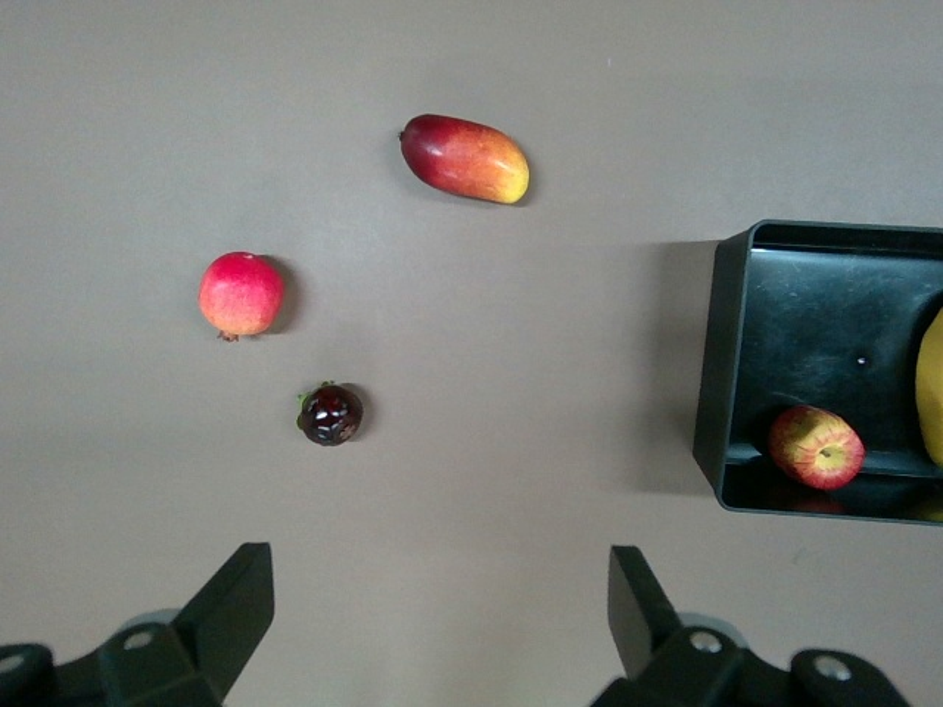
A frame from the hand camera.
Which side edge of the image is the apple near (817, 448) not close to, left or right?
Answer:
Left.
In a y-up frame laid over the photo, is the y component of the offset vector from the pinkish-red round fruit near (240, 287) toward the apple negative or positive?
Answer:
Negative.
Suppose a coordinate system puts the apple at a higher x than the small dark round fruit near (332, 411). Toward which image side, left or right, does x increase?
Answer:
Right.
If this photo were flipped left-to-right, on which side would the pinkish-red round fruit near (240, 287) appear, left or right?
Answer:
Right.
